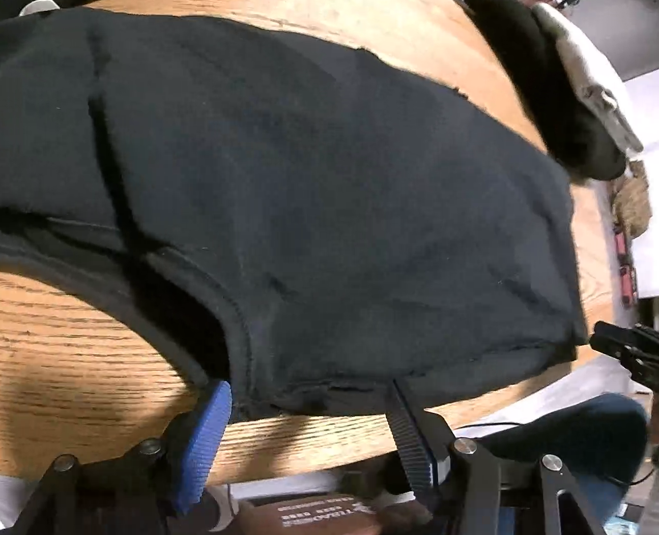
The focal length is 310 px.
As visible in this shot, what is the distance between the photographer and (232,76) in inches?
5.77

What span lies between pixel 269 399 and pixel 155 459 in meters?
0.080

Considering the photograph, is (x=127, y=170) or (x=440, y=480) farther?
(x=127, y=170)

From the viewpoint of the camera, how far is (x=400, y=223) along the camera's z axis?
180 millimetres

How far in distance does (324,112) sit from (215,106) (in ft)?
0.201

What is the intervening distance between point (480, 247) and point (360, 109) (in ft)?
0.421

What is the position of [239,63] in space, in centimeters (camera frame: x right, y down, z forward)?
(-4.9, -12.1, 14.9)

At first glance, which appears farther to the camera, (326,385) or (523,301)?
(523,301)

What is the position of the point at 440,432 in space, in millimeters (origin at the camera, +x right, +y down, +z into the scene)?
(34, 48, 80)

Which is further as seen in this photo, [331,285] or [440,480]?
[331,285]

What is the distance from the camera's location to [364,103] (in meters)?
0.180

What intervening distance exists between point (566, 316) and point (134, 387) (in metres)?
0.382

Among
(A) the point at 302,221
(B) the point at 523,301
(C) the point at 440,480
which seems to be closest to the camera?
(C) the point at 440,480

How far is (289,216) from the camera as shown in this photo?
15.5cm

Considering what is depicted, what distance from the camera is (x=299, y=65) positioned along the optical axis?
0.163 metres

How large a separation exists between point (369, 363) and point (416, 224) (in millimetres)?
88

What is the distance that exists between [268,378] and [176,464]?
7.6cm

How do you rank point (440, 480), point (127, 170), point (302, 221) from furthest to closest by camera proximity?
point (302, 221)
point (127, 170)
point (440, 480)

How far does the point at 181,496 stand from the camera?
0.180ft

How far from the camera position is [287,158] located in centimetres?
15.8

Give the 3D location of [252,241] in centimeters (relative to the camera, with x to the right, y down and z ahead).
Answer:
(-3.6, -1.2, 14.4)

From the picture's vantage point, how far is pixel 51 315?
100mm

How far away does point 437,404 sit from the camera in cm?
18.8
